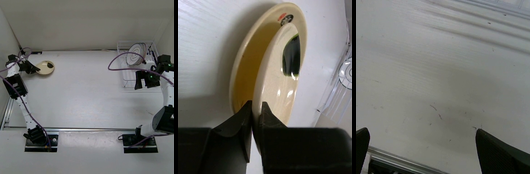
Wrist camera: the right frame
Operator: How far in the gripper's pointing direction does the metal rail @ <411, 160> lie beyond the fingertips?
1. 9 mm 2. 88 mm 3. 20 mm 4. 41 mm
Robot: 2.
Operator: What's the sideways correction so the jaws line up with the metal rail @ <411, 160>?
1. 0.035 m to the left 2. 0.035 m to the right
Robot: 1.
